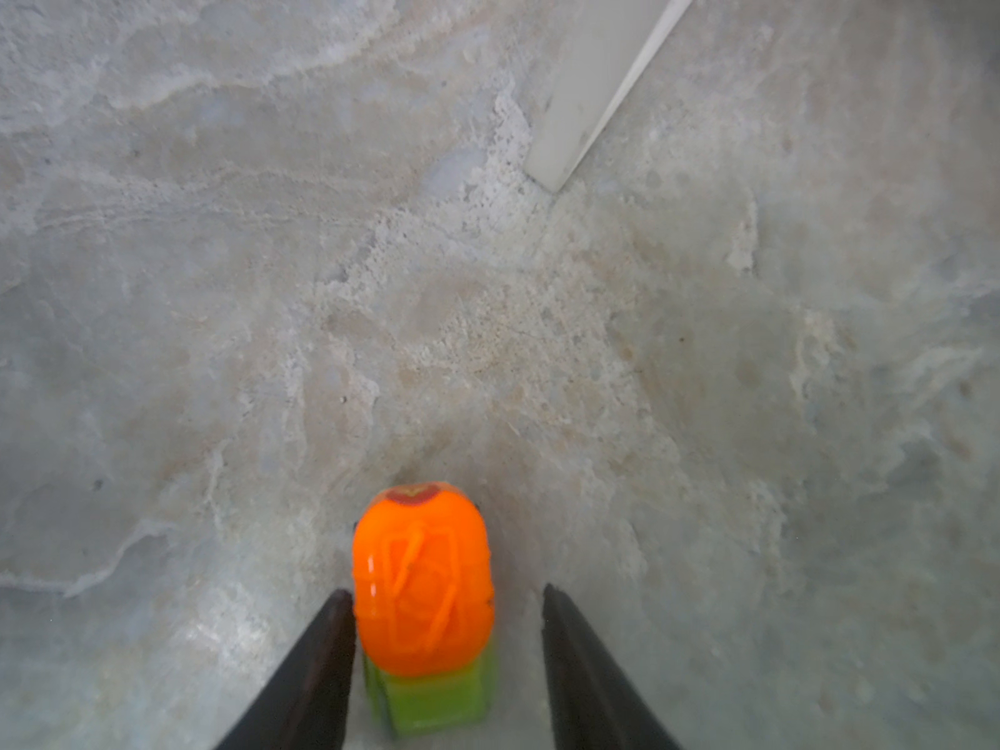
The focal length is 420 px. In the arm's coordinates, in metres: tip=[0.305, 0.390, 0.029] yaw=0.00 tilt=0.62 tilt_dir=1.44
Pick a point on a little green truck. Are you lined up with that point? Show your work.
Little green truck: pixel (422, 604)
Spot straight below the gripper: (443, 615)
Error right in the image: about -0.005 m
Error up in the image: about 0.010 m
Image right, in the arm's axes = (cos(yaw), sin(yaw)) = (cos(0.00), sin(0.00)) = (1.000, 0.000)
Image up, in the arm's axes = (-sin(yaw), cos(yaw)) = (0.000, 1.000)
Move = error right * image right + error up * image up = -0.005 * (1.000, 0.000) + 0.010 * (0.000, 1.000) = (-0.005, 0.010) m
Goal = tip + move = (0.305, 0.390) + (-0.005, 0.010) = (0.300, 0.400) m
Distance to move = sqrt((-0.005)^2 + 0.010^2) = 0.011 m
Lined up (within 0.02 m)? 0.011 < 0.02, so yes
